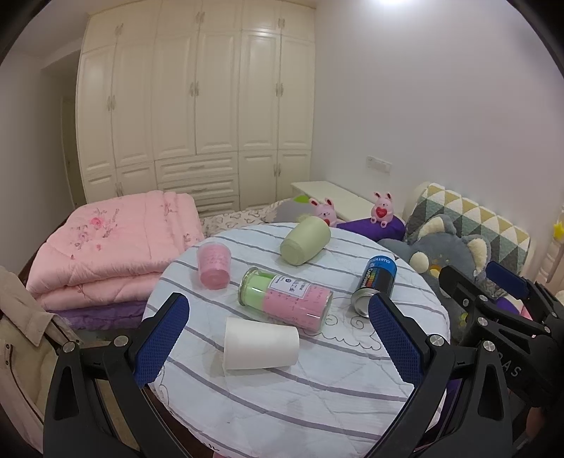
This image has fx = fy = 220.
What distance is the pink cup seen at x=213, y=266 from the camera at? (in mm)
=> 358
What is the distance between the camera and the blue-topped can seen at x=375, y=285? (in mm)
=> 302
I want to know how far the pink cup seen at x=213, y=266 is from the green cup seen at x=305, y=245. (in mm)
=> 182
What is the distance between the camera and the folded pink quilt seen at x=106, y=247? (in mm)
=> 710
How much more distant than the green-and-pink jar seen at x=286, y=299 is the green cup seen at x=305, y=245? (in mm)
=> 142
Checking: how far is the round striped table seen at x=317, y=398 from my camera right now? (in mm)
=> 198
